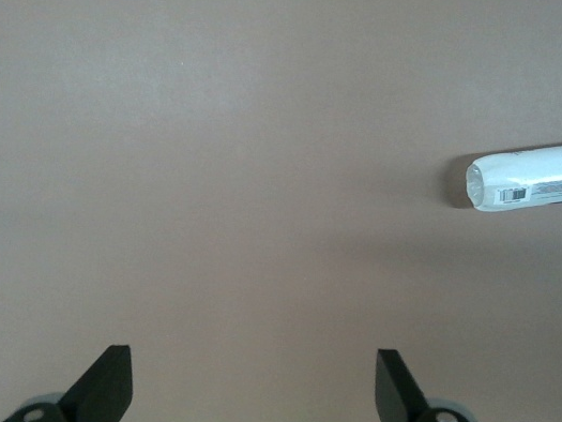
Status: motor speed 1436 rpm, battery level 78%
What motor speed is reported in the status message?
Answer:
1436 rpm
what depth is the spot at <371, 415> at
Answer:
About 670 mm.
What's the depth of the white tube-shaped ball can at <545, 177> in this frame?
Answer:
About 508 mm.
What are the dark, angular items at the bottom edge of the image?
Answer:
Gripper fingers
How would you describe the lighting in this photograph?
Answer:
The lighting is soft and somewhat dim, with a faint sheen on the surface.
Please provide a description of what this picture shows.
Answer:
A white cylindrical object with a printed label and barcode lies on a plain beige-grey surface, partly cut off by the right edge, with two dark gripper fingers at the bottom.
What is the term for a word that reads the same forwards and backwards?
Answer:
A palindrome
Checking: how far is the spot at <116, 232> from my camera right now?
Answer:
About 620 mm.
